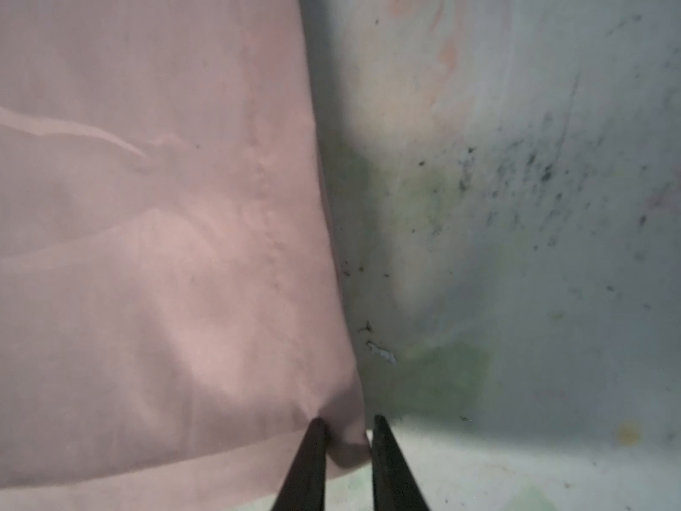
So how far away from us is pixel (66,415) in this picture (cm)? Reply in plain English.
The z-distance from the camera to pixel (66,415) is 10.1 centimetres.

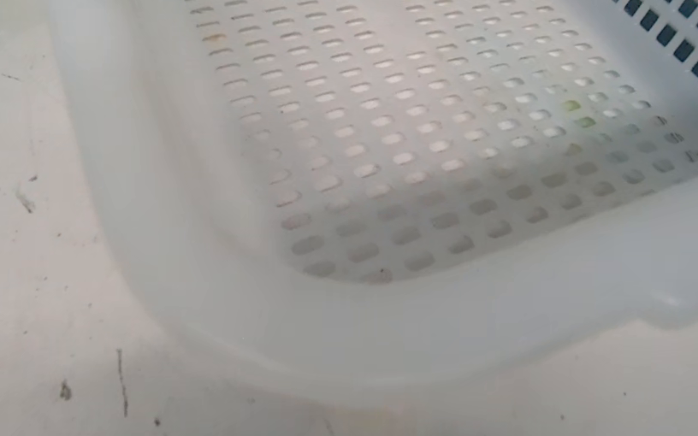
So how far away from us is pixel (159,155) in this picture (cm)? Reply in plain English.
The z-distance from the camera to pixel (159,155) is 8.5 centimetres.

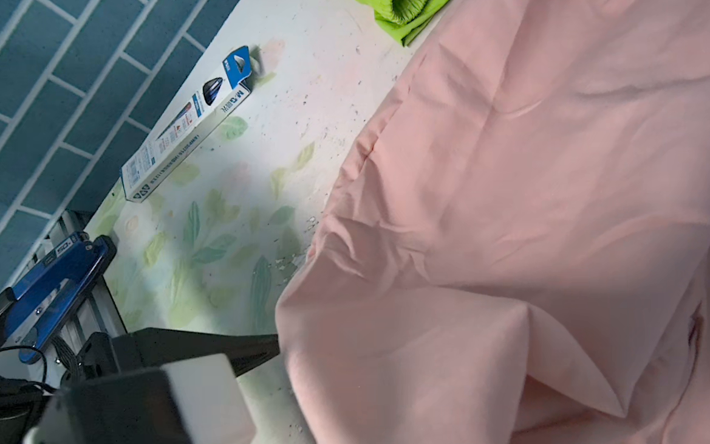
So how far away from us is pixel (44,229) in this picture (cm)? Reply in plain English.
The z-distance from the camera to pixel (44,229) is 61.7 centimetres.

